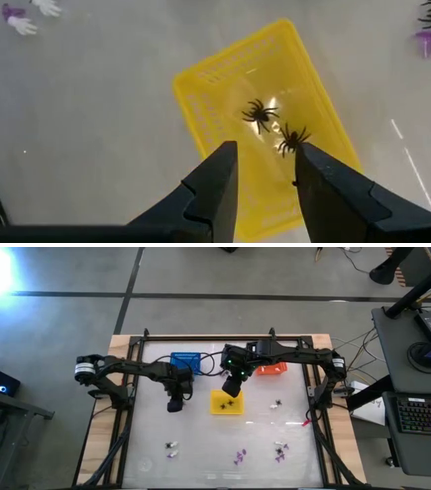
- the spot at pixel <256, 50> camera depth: 10.8 in
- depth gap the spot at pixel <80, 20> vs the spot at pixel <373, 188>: 12.0 in
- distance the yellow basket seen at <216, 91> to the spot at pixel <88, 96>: 6.3 in
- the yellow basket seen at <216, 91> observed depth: 12.4 in
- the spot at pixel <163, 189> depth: 13.9 in
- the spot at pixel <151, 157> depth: 14.0 in
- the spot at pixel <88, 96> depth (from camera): 14.9 in
